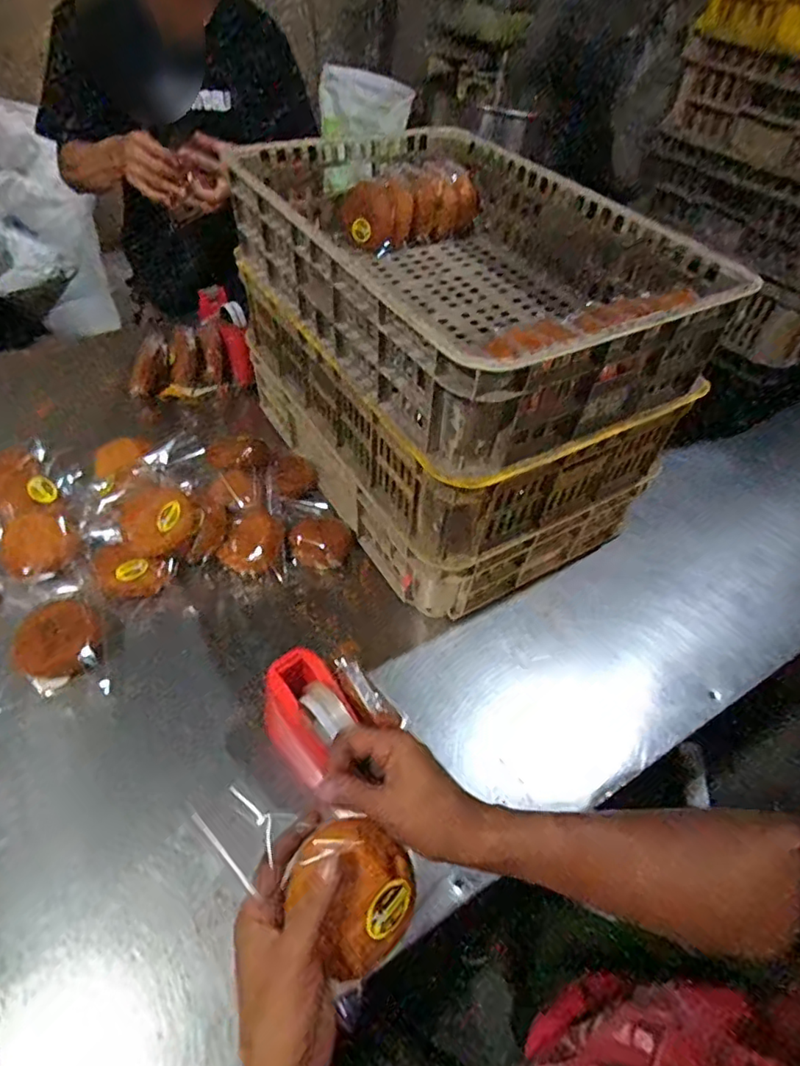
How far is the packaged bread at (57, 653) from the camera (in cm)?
69.9
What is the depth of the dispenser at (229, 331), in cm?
106.6
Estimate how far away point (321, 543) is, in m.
0.820
